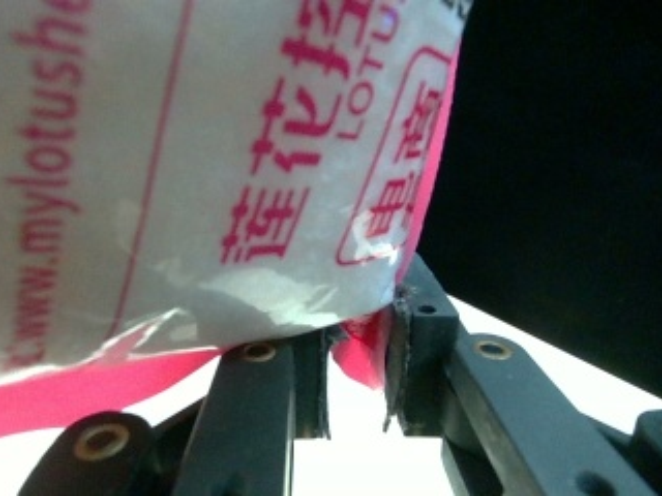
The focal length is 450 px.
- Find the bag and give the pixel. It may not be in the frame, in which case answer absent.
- [129, 176]
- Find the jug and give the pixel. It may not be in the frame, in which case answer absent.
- absent
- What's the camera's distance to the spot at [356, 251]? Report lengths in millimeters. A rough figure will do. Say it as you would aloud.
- Sixty-eight millimetres
